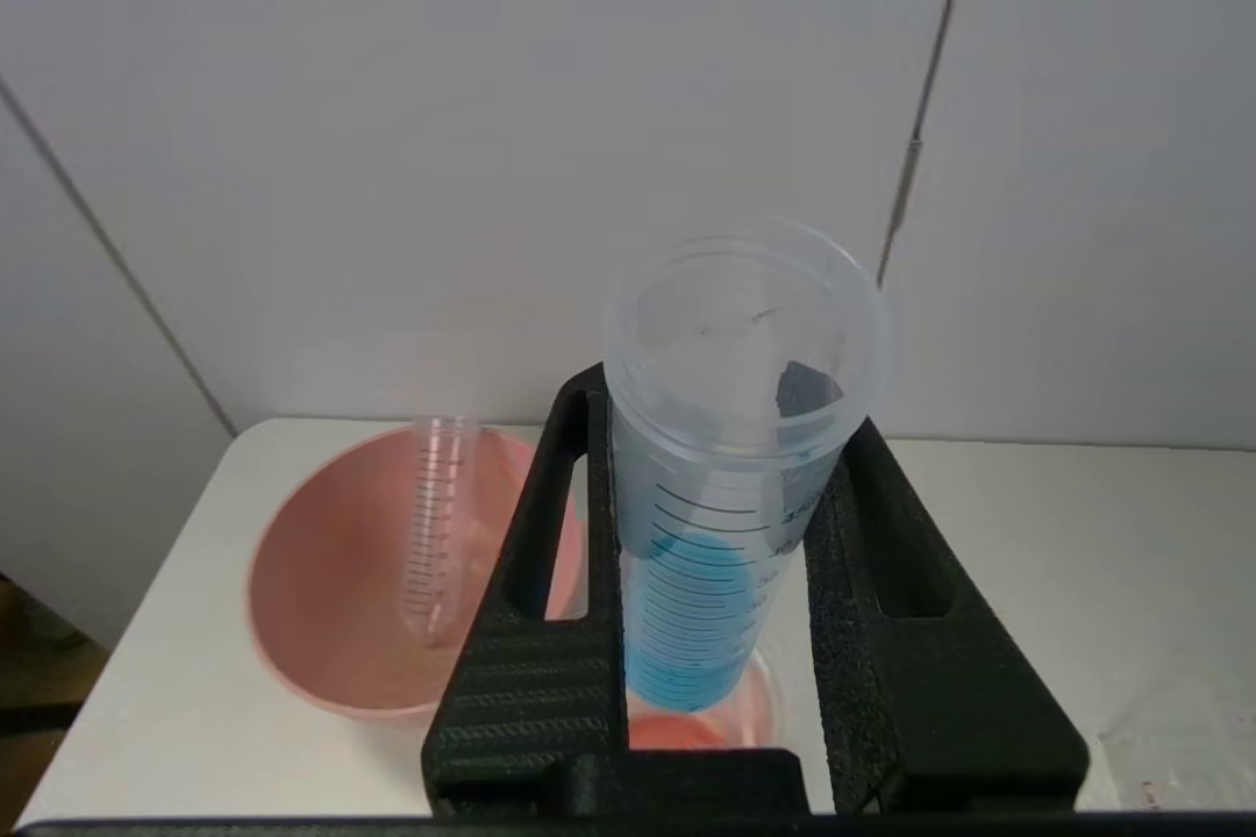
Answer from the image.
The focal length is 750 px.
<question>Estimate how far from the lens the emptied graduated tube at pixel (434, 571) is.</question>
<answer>0.363 m</answer>
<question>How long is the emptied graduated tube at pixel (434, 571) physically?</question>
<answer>0.117 m</answer>
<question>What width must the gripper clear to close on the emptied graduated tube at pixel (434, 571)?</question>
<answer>0.029 m</answer>
